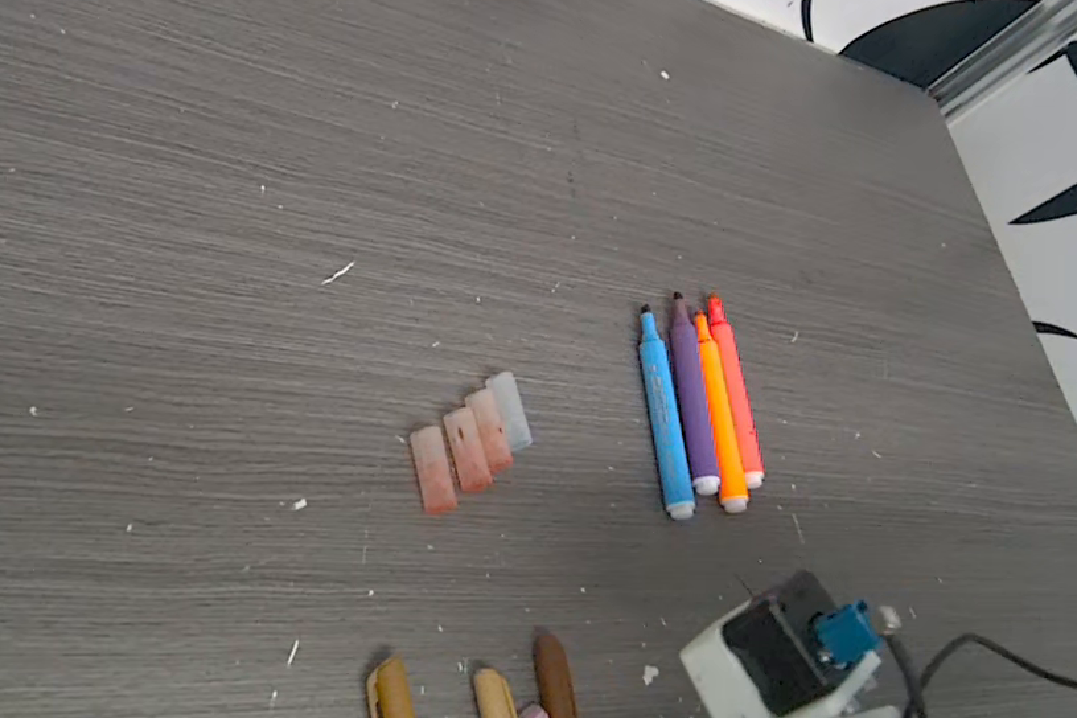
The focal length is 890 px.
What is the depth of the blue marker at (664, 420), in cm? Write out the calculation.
Physical size ≈ 11.8 cm
Edges: (646, 310), (682, 520)
Size in pixels = √((682 - 646)² + (520 - 310)²) = 213 px
Distance = focal length × physical size / size in pixels = 890 × 11.8 / 213 = 49.3 cm
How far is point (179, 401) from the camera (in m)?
0.39
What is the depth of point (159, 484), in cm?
36.6
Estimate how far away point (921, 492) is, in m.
0.60
